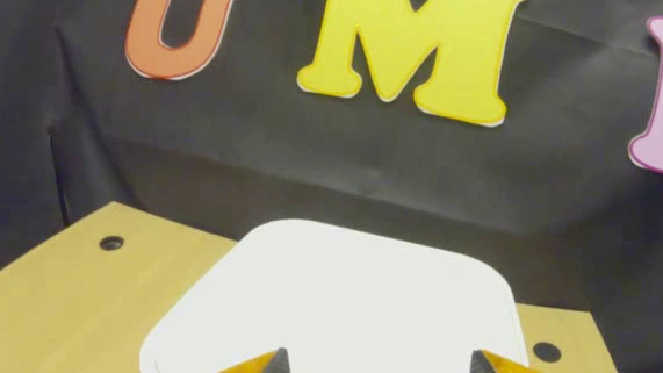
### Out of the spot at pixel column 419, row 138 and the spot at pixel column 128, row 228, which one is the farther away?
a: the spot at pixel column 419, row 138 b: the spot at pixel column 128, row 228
b

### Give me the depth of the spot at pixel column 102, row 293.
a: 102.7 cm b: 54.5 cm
b

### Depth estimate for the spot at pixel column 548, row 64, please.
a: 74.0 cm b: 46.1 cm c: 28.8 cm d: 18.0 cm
b

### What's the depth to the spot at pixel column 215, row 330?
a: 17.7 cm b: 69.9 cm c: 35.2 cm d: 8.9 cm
a

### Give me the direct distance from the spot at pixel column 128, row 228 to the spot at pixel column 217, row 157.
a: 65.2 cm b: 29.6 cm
b

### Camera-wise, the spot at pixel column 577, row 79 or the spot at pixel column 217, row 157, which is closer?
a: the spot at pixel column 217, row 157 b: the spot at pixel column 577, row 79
b

